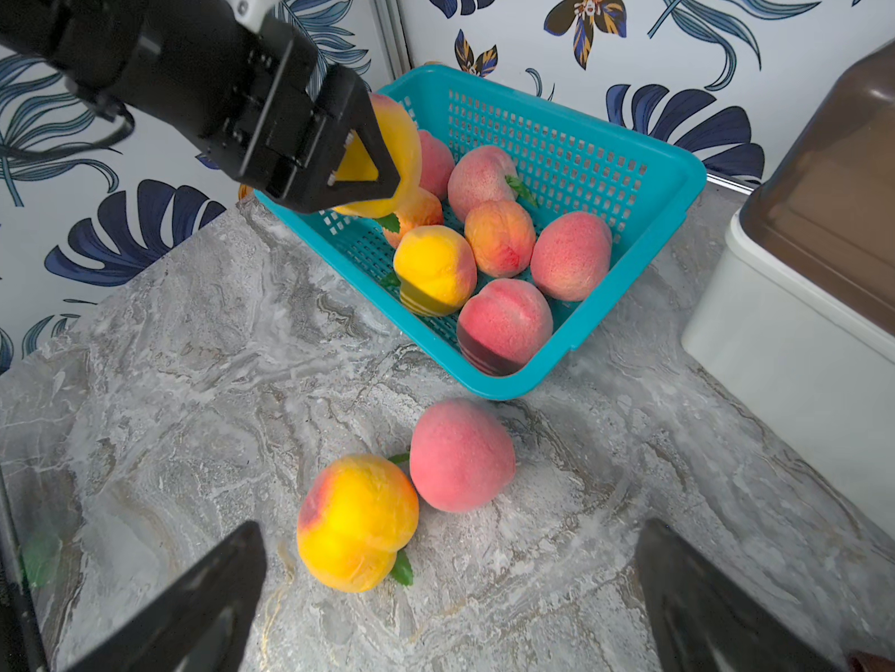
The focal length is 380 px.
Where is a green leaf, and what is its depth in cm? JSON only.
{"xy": [514, 182], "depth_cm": 40.9}
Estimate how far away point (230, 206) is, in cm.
55.3
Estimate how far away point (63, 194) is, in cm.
45.6
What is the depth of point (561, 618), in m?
0.253
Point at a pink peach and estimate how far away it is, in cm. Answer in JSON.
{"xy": [507, 323], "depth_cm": 28.8}
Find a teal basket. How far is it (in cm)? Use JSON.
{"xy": [590, 166], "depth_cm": 37.0}
